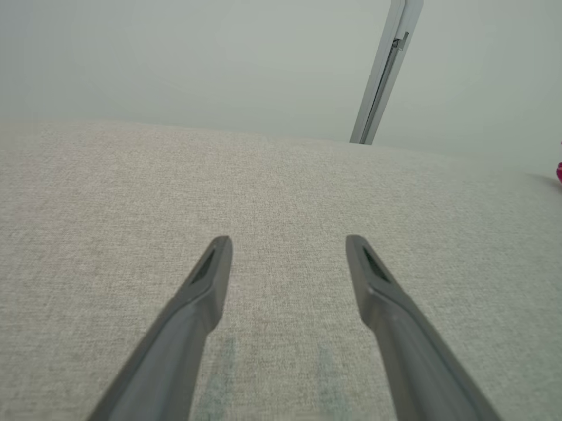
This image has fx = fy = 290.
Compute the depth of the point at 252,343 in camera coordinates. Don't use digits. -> fourteen centimetres
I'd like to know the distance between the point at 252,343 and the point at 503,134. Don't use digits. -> ninety-three centimetres
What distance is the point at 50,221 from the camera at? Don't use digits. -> nineteen centimetres
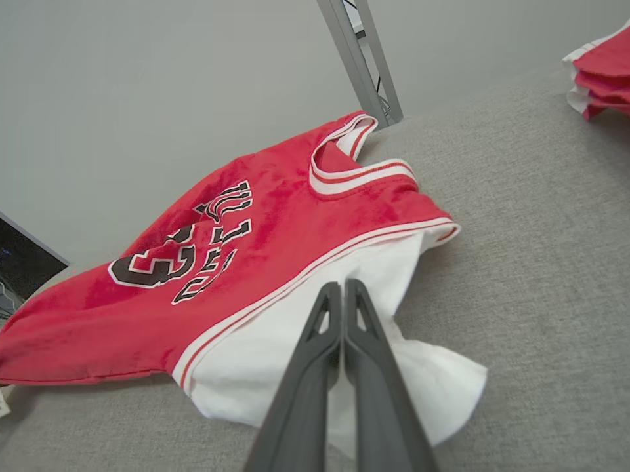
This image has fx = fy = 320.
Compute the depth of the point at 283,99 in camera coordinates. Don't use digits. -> sixty-three centimetres
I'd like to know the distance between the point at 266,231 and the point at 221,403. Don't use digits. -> fourteen centimetres
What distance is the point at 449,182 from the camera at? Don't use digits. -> twenty-one centimetres
